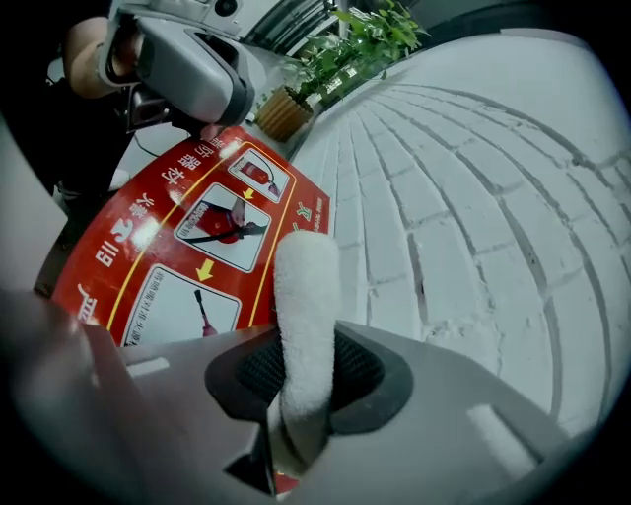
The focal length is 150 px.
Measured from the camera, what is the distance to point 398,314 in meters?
0.138

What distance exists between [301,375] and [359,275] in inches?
6.04

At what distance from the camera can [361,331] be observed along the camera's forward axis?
3.24 inches

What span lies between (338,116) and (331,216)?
1191 mm

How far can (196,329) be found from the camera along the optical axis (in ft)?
0.217

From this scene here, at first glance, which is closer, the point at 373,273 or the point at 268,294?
the point at 268,294

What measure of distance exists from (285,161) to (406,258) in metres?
0.207

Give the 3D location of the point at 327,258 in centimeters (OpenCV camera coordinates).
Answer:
(0.9, 0.8, 9.5)

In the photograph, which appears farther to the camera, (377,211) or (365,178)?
(365,178)

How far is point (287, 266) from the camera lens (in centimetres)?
9.2

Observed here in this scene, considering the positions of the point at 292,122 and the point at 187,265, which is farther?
the point at 292,122

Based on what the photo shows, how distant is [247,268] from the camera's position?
0.104m

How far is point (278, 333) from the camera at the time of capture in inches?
3.13

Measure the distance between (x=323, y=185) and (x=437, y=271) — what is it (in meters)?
0.387

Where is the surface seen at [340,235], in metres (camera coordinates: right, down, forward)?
(0.048, -0.021, 0.270)

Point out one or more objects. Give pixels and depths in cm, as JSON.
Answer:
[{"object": "fluffy white cloth", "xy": [306, 286], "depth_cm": 8.5}]

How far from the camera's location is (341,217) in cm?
29.4

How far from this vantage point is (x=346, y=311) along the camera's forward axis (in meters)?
0.184
